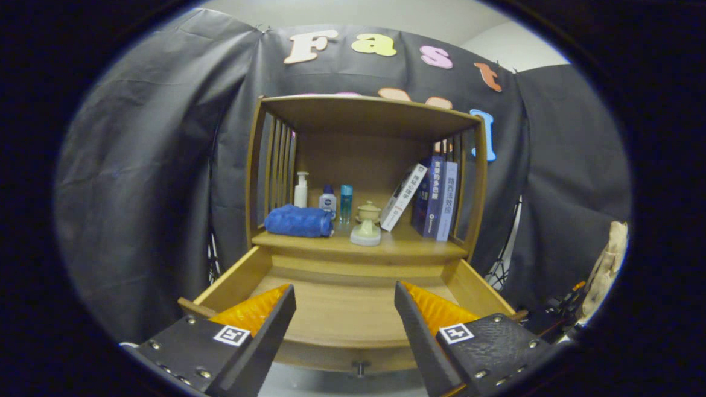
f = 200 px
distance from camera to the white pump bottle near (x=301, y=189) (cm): 65.8
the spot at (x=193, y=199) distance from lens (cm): 60.9
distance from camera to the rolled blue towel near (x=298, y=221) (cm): 46.1
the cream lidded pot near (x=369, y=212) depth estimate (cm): 64.8
